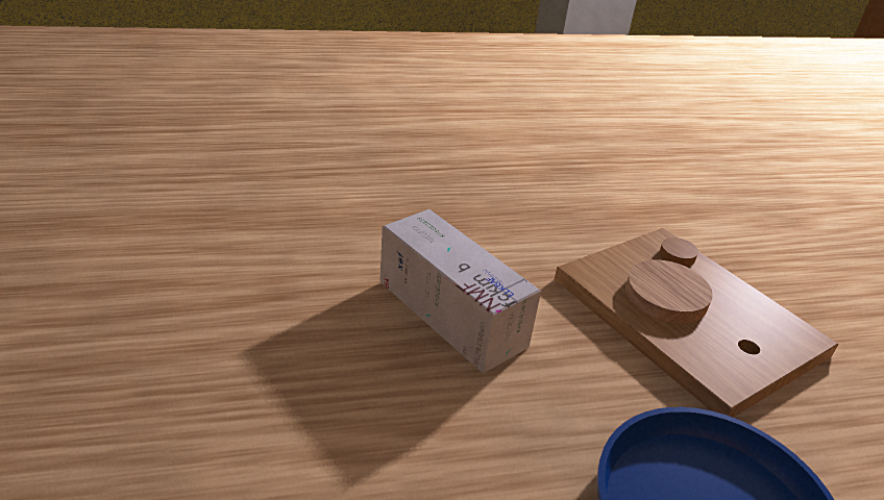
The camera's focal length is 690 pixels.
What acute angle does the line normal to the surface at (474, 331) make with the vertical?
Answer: 90°
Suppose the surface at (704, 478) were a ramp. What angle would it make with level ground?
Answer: 0°
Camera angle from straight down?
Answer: 55°
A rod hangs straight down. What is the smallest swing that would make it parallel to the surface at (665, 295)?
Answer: 90°
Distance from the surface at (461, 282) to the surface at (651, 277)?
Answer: 11 cm
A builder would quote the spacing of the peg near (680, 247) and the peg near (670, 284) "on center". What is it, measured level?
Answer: 4 cm
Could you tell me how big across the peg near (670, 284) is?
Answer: 4 cm
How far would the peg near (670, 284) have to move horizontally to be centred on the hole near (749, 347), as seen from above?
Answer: 5 cm
